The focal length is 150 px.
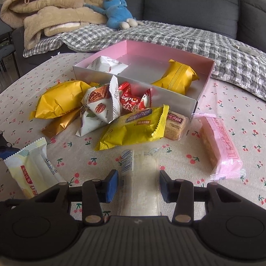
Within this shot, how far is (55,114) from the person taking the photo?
208 mm

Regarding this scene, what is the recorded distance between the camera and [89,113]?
0.623 feet

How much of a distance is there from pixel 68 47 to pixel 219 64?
53.5cm

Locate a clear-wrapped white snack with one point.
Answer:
(141, 163)

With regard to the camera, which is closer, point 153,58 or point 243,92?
point 243,92

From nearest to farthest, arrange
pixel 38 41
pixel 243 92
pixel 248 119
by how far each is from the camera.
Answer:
pixel 248 119 → pixel 243 92 → pixel 38 41

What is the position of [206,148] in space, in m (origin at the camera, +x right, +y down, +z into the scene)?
(0.095, 0.019, 0.179)

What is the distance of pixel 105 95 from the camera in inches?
7.49

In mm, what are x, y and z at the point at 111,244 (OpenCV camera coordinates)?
(-7, 36, 39)

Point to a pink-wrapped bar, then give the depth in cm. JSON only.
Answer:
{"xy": [221, 143], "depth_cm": 15.7}

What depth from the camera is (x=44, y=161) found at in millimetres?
147

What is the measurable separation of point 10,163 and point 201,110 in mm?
293

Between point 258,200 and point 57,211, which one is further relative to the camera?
point 258,200

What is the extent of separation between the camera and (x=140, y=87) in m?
0.219

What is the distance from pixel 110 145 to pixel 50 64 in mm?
444

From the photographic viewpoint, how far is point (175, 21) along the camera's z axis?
2.123 ft

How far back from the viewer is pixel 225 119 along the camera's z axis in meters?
0.227

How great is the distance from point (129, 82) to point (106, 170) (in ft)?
0.441

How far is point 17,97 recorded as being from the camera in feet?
1.011
